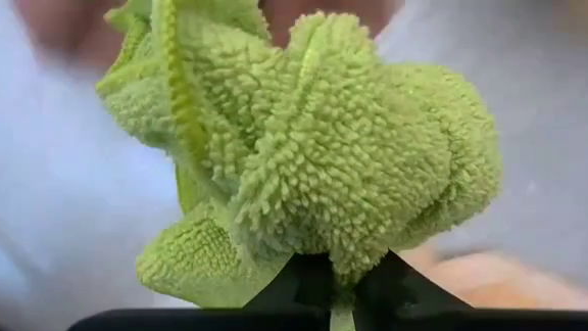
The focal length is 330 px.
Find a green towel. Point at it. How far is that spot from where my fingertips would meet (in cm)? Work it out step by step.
Where the fingertips would meet: at (340, 245), depth: about 11.0 cm
Green towel: at (331, 146), depth: about 7.6 cm
Forward = object depth - fingertip depth = 7.6 - 11.0 = -3.4 cm
Right of the fingertips: about -0.5 cm
Down from the fingertips: about -2.8 cm
Total distance = sqrt(forward^2 + right^2 + down^2) = sqrt((-3.4)^2 + (-0.5)^2 + (-2.8)^2) = 4.4 cm
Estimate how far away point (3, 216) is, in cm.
20.7
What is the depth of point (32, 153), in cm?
20.3
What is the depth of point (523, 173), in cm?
25.4
